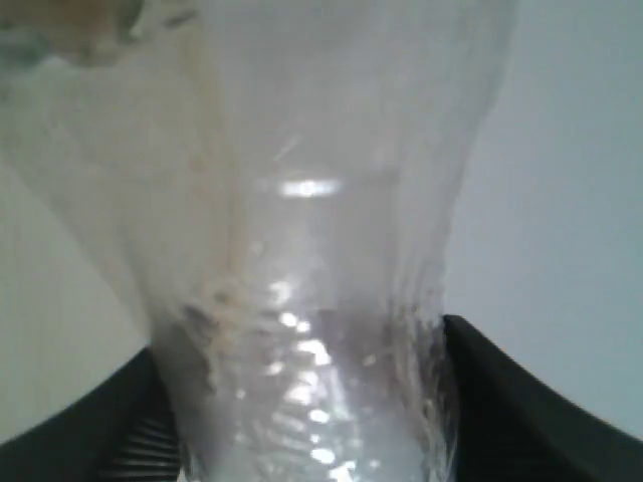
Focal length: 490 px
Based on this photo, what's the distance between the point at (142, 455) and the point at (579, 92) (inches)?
about 14 inches
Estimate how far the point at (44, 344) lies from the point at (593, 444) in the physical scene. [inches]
about 16 inches
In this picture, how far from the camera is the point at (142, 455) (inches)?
about 3 inches
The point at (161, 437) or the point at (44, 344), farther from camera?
the point at (44, 344)
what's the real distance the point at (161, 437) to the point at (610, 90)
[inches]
about 14 inches
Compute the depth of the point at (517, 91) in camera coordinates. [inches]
about 14 inches
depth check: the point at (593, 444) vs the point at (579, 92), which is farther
the point at (579, 92)
